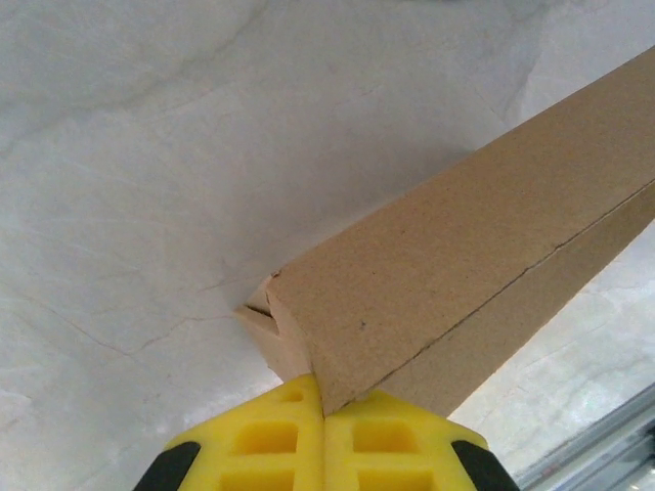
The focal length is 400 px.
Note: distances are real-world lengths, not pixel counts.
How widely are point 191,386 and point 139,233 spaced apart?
9.1 cm

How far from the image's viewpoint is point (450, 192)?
102 mm

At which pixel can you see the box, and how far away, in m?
[462, 267], 0.084 m

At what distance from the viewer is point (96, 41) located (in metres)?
0.19

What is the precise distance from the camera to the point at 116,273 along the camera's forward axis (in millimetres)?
207

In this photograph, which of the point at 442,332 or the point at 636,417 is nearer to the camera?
the point at 442,332

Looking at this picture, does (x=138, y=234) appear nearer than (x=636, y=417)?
Yes

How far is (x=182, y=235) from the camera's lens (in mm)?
218

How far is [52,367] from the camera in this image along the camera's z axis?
20.1cm

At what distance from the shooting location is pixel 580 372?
35.9cm

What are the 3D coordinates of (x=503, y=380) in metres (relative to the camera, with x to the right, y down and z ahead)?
(0.146, 0.107, 0.321)

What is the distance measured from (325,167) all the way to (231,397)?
149mm

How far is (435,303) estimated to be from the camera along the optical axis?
3.08 inches

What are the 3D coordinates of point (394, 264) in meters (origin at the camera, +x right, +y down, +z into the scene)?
(0.015, 0.004, 0.086)

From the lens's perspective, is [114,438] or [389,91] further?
[389,91]

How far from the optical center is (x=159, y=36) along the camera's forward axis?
20.3cm

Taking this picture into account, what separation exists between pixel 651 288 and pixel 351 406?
442 mm

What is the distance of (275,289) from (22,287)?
170 millimetres
